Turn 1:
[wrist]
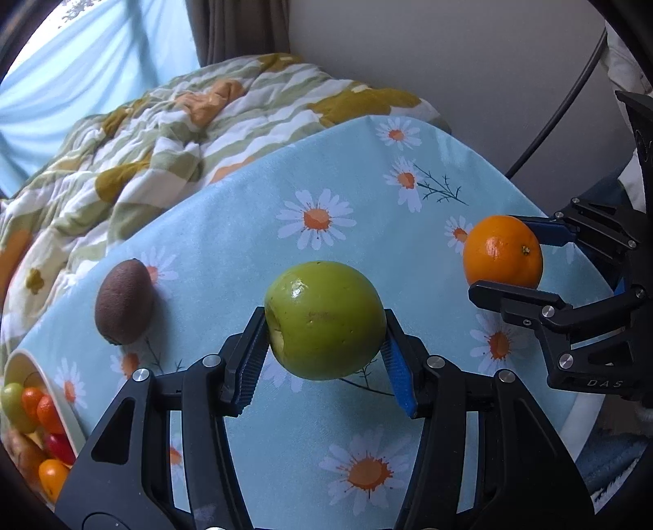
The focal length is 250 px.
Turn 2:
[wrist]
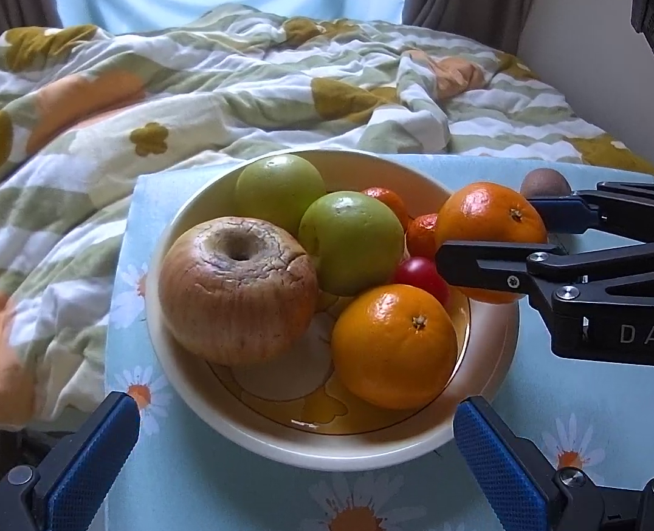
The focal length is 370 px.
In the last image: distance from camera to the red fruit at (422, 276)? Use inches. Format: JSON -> {"estimate_in": 7.8}
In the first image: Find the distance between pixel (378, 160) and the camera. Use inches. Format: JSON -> {"estimate_in": 9.5}
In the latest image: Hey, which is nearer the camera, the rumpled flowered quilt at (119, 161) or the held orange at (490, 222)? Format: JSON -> {"estimate": "held orange"}
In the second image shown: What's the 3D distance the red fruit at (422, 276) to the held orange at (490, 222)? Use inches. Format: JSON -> {"estimate_in": 2.3}
